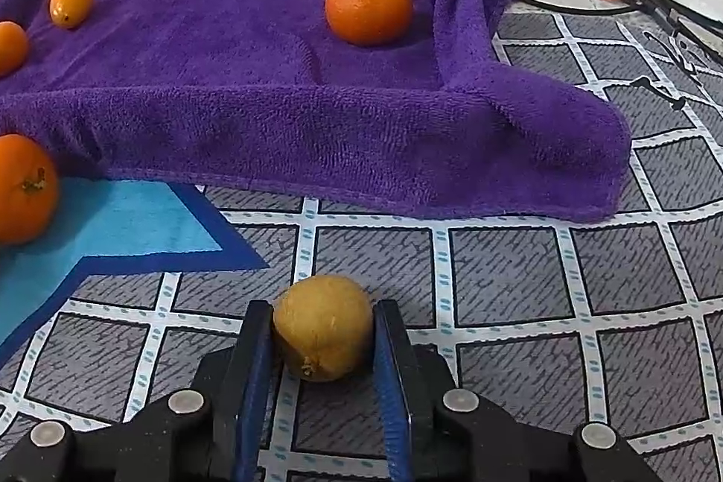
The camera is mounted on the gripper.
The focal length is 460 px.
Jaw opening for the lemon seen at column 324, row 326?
Around 24 mm.
